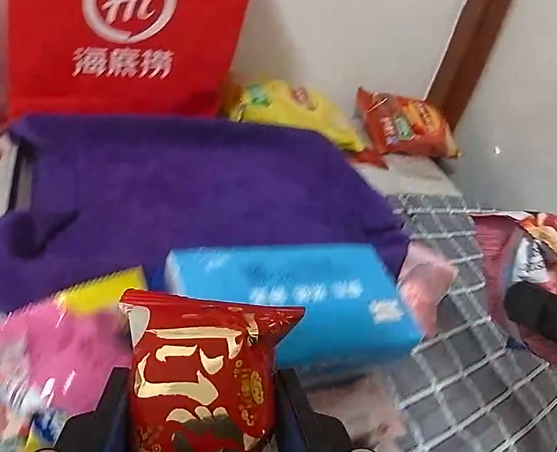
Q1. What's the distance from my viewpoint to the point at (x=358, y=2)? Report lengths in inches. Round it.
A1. 23 in

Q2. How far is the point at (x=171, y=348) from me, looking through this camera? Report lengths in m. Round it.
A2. 0.10 m

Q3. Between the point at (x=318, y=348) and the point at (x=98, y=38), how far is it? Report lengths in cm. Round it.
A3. 33 cm

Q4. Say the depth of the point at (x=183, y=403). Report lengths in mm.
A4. 90 mm

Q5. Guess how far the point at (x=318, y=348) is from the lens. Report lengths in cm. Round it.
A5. 23 cm

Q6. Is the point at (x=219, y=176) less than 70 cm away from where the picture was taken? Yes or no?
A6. yes

